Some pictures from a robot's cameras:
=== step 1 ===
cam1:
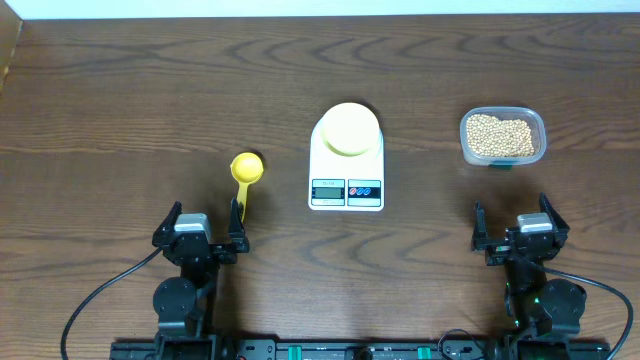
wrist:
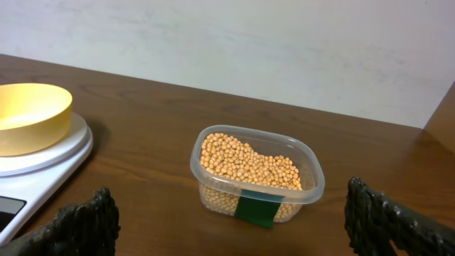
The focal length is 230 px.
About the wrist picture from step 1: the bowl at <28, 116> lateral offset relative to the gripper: 10.9 in left.
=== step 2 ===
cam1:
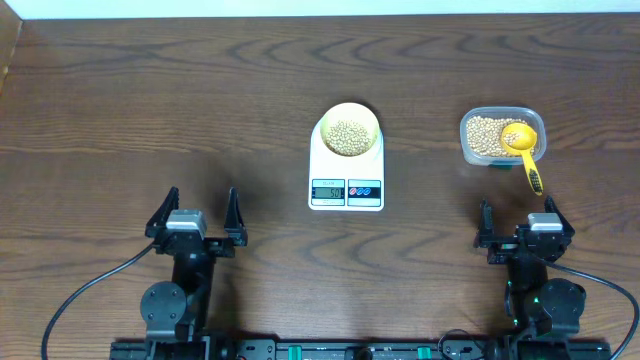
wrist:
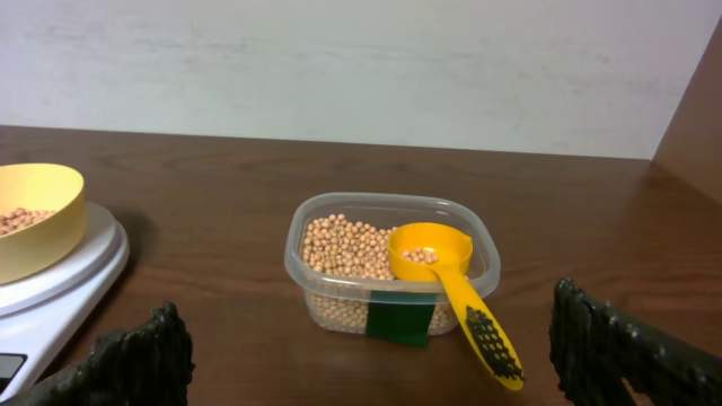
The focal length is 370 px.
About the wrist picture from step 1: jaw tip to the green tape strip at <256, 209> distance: 7.3 in.
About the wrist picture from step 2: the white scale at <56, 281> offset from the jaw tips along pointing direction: 5.8 in.
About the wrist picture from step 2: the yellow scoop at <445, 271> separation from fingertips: 6.4 in.
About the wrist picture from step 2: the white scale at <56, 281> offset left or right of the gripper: 8.9 in left.
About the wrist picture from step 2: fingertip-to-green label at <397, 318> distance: 7.1 in.
